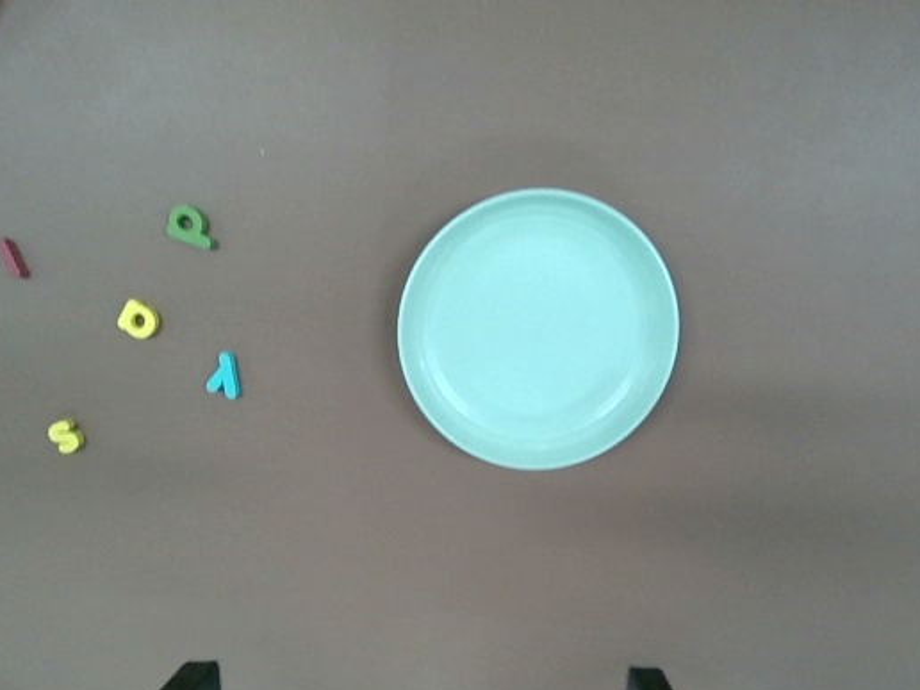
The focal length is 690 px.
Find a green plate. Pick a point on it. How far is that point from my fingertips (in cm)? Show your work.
Where the fingertips would meet: at (429, 682), depth: about 16.4 cm
Green plate: at (537, 330), depth: about 50.8 cm
Ahead = object depth - fingertip depth = 50.8 - 16.4 = 34.4 cm
Right of the fingertips: about 5.7 cm
Down from the fingertips: about -13.3 cm
Distance = sqrt(ahead^2 + right^2 + down^2) = sqrt(34.4^2 + 5.7^2 + (-13.3)^2) = 37.3 cm
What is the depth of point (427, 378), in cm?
51.0
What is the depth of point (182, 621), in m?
0.599
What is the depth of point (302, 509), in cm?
56.2
